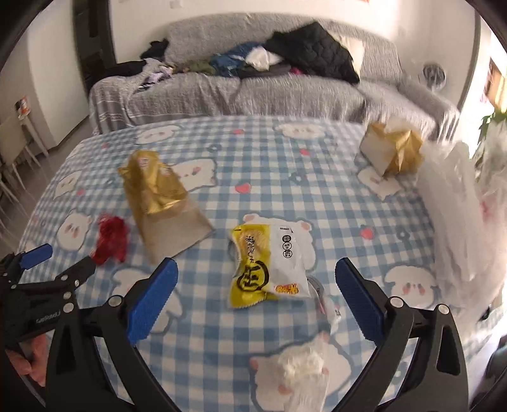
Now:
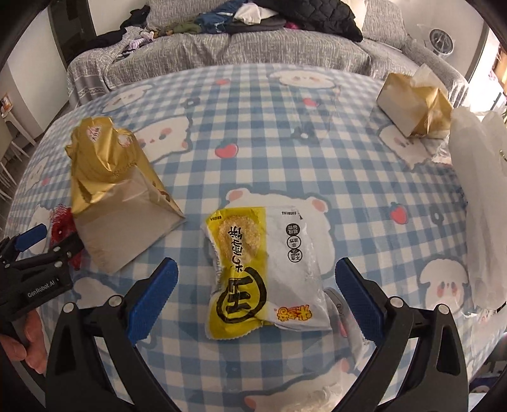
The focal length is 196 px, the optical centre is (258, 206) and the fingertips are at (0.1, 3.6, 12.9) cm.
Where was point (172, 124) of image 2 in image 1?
[201, 164]
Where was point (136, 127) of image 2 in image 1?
[170, 162]
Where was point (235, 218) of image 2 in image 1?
[250, 231]
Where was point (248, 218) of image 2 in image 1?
[258, 231]
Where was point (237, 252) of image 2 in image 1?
[251, 251]
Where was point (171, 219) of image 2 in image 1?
[205, 230]
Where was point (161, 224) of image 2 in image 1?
[197, 234]
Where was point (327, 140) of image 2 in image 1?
[315, 181]
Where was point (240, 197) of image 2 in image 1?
[253, 219]
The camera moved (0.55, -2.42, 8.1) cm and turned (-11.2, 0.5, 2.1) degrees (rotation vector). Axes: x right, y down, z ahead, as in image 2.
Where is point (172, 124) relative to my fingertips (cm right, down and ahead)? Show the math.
In image 1: (201, 164)
Lens distortion: too large to triangulate
Depth ≈ 21.3 cm
Right of the camera ≈ -10.8 cm
Down from the camera ≈ -10.3 cm
From the fingertips = (right, down, depth) − fingertips = (-10.8, -10.3, 21.3) − (0.1, 3.6, 12.9) = (-10.9, -13.9, 8.4) cm
Between the fingers? no
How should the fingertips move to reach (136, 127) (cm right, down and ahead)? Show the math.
In image 1: (170, 162)
Lens distortion: too large to triangulate
Depth ≈ 21.5 cm
Right of the camera ≈ -16.9 cm
Down from the camera ≈ -10.8 cm
From the fingertips = (right, down, depth) − fingertips = (-16.9, -10.8, 21.5) − (0.1, 3.6, 12.9) = (-17.0, -14.4, 8.6) cm
Between the fingers? no
